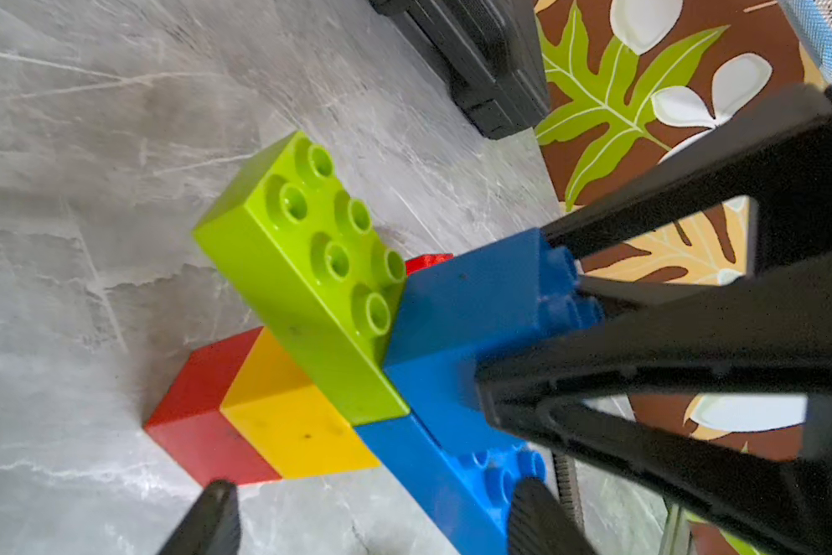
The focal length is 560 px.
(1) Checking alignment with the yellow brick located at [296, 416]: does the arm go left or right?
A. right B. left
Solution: B
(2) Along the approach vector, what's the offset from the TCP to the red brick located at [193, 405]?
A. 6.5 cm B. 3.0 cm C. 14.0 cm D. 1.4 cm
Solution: A
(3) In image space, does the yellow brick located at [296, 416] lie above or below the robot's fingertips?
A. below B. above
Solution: B
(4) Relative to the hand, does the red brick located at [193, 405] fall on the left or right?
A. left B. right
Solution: A
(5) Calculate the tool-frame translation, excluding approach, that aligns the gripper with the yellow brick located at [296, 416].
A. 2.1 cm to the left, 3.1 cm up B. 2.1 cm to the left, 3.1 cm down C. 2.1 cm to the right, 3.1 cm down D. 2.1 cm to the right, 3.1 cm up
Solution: B
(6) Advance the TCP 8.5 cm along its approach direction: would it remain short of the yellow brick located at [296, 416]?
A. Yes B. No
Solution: B
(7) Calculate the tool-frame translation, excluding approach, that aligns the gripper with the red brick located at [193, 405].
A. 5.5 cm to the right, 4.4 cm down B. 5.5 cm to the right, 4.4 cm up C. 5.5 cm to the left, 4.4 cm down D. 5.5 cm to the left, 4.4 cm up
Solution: C
